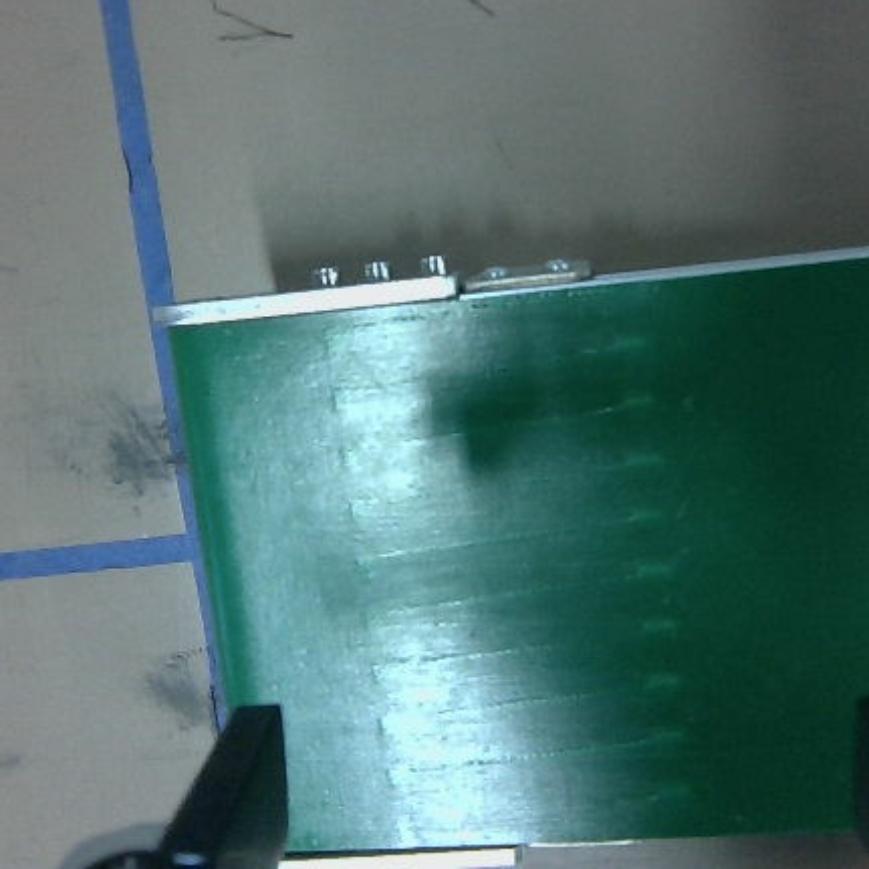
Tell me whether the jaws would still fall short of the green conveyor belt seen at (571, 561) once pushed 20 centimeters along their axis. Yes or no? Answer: no
